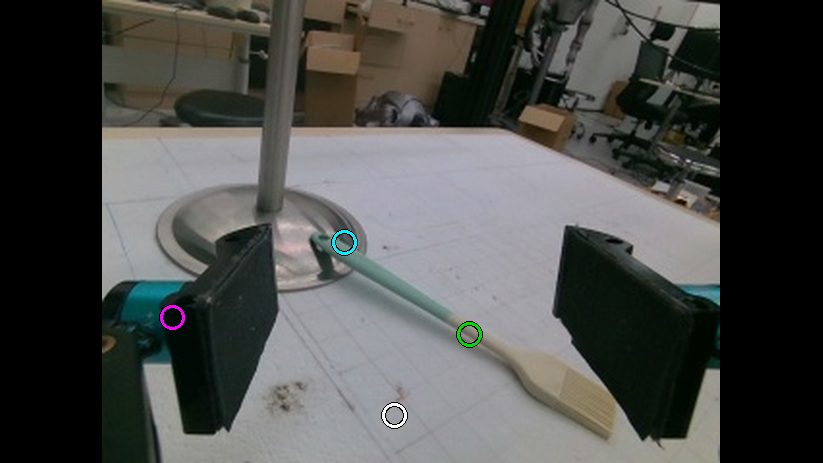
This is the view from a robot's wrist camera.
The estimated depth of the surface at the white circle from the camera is 0.20 meters.
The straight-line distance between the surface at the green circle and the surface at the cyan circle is 0.11 meters.
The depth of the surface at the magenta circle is 0.06 meters.
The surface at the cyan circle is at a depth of 0.31 meters.
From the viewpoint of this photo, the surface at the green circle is 0.26 meters away.
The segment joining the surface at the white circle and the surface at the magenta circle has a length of 0.16 meters.
